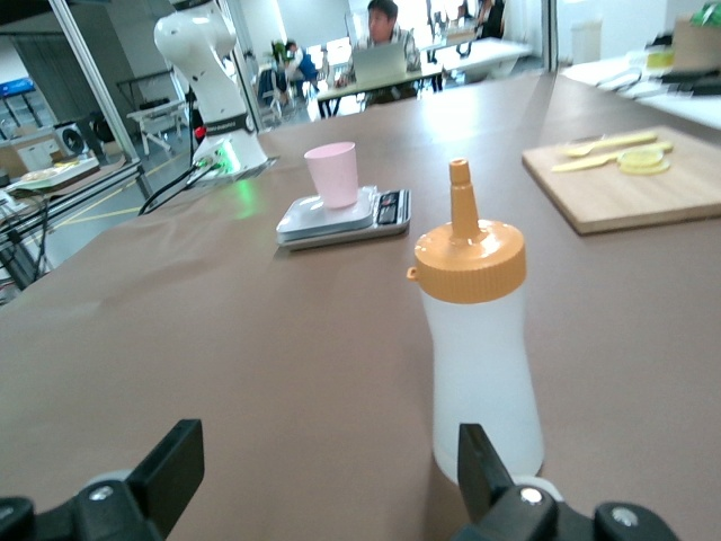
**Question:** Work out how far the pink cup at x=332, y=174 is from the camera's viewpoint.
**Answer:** 62.8 centimeters from the camera.

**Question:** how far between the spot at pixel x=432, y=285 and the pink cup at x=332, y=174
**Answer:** Somewhere around 45.1 centimeters.

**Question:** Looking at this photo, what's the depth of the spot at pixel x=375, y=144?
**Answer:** About 115.5 centimeters from the camera.

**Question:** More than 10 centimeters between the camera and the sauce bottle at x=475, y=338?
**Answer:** yes

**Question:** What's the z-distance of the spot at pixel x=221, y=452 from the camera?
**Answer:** Roughly 33.7 centimeters from the viewpoint.

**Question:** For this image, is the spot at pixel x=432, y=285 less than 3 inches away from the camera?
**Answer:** no

